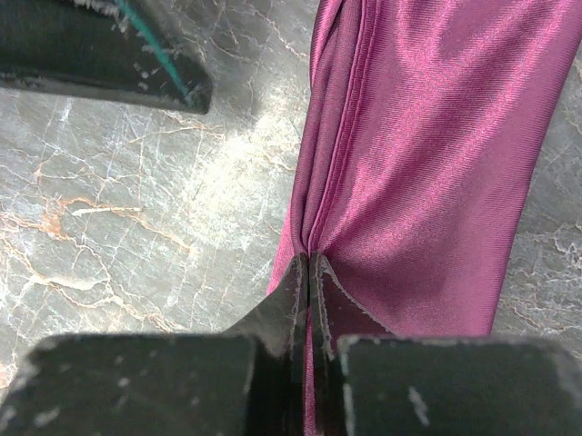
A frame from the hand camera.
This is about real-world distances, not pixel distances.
Operator: How far is the point at (144, 204) to the point at (326, 49)?
Robot: 9.8 centimeters
Operator: How far is the point at (245, 78) to the point at (480, 65)?
Robot: 8.5 centimeters
Operator: How far is the point at (560, 87) to the point at (497, 167)?
Robot: 3.2 centimeters
Operator: Identify the one closer to the camera: the point at (326, 49) or the point at (144, 204).
Robot: the point at (326, 49)
Operator: For my depth test, please say which of the point at (560, 87) and the point at (245, 78) is the farther object.
Robot: the point at (245, 78)
